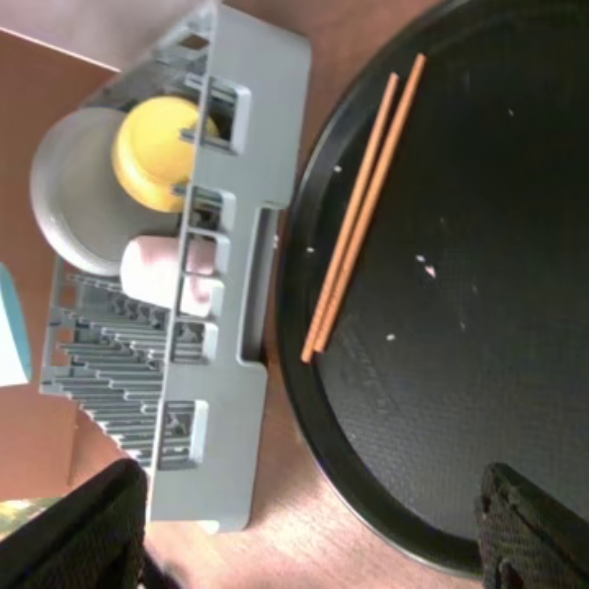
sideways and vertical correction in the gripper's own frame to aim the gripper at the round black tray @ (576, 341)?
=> Move 0.141 meters to the right and 0.068 meters down.
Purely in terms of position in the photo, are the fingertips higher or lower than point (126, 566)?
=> The fingertips are higher in the photo.
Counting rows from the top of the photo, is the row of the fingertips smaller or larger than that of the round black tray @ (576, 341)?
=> The row number is larger for the fingertips.
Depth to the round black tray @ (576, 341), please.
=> About 0.281 meters.
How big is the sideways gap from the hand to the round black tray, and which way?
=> That's 0.141 meters to the right.
